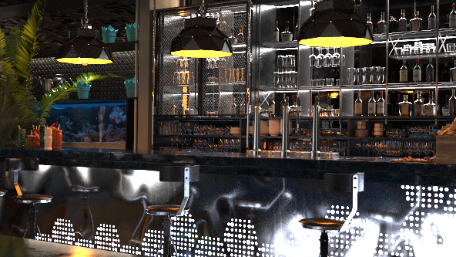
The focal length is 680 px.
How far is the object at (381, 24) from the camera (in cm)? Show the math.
Endpoints: (382, 12), (381, 34)
Actual span ≈ 26.0 cm
Span in the image = √((382 - 381)² + (34 - 12)²) = 22 px
Depth = focal length · actual span / span in the image = 680 · 26.0 / 22 = 803.6 cm
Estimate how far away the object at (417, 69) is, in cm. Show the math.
Endpoints: (417, 58), (417, 83)
Actual span ≈ 28.4 cm
Span in the image = 83 - 58 = 25 px
Depth = focal length · actual span / span in the image = 680 · 28.4 / 25 = 772.5 cm
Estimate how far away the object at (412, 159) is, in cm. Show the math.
Endpoints: (389, 159), (435, 159)
Actual span ≈ 31.4 cm
Span in the image = 435 - 389 = 46 px
Depth = focal length · actual span / span in the image = 680 · 31.4 / 46 = 464.2 cm
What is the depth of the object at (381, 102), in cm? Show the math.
Endpoints: (380, 91), (380, 115)
Actual span ≈ 27.8 cm
Span in the image = 115 - 91 = 24 px
Depth = focal length · actual span / span in the image = 680 · 27.8 / 24 = 787.7 cm
